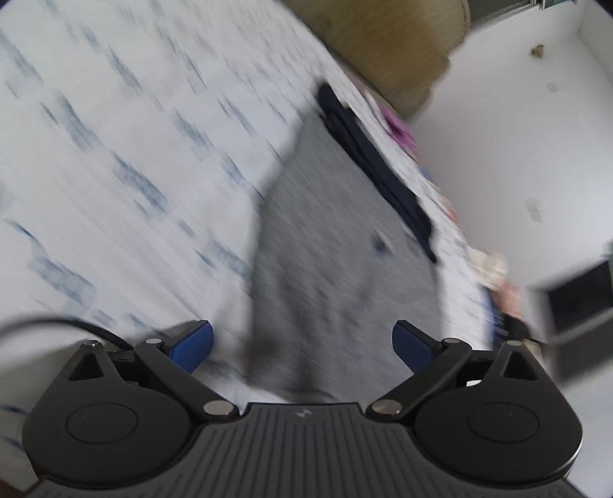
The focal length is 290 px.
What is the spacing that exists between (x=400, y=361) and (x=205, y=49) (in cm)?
38.4

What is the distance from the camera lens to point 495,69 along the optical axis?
1.566 metres

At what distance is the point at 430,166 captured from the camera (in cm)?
206.0

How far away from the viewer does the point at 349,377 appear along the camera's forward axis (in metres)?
0.202

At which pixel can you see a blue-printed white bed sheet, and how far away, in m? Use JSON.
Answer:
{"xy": [114, 153], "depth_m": 0.125}

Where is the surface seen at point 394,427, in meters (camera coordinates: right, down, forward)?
(0.020, 0.037, 0.052)

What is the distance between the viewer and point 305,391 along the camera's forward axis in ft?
0.544

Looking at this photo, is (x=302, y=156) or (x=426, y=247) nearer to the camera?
(x=302, y=156)

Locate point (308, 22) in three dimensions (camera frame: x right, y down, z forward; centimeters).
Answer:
(2.9, -91.3, 86.1)

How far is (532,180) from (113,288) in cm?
248.4

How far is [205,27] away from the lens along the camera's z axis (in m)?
0.248

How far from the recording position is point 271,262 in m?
0.191

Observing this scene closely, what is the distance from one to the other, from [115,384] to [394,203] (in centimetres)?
49.8

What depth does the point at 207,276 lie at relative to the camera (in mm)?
150

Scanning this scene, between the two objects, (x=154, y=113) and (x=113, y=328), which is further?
(x=154, y=113)

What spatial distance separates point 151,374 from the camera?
7.3cm

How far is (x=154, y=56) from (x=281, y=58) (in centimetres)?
29.6

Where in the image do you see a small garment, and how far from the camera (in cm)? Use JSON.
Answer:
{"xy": [329, 245], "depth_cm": 25.2}

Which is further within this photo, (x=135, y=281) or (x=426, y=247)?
(x=426, y=247)
